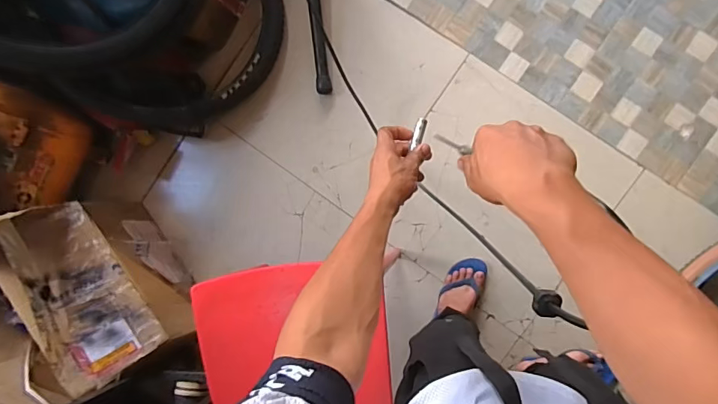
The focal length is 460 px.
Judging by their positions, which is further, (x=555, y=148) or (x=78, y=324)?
(x=78, y=324)

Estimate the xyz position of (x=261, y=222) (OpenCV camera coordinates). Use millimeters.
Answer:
(-299, 65, 1443)

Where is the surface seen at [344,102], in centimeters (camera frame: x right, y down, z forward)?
(-4.1, -29.5, 140.6)

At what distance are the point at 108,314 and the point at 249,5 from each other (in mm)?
961

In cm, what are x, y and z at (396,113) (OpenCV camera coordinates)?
(11.2, -26.0, 138.8)

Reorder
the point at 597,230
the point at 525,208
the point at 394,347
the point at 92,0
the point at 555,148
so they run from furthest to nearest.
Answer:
the point at 394,347 → the point at 92,0 → the point at 555,148 → the point at 525,208 → the point at 597,230

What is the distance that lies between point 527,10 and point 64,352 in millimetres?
1507

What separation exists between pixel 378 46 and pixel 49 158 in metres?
0.955

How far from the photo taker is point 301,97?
1.430m

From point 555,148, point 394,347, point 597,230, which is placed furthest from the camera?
point 394,347

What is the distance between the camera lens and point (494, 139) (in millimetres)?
442

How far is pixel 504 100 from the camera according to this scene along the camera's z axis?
133.9 cm

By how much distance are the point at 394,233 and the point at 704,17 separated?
1059 mm

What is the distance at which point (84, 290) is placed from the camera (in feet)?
3.859

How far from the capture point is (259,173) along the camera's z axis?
4.789 ft

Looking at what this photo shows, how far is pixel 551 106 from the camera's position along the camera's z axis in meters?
1.339

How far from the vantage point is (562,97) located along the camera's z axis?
1.336m

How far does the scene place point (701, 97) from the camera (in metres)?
1.278

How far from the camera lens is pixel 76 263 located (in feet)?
3.884

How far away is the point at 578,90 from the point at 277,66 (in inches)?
34.80

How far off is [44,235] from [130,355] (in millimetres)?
349

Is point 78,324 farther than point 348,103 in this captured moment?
No

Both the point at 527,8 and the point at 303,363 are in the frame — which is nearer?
the point at 303,363
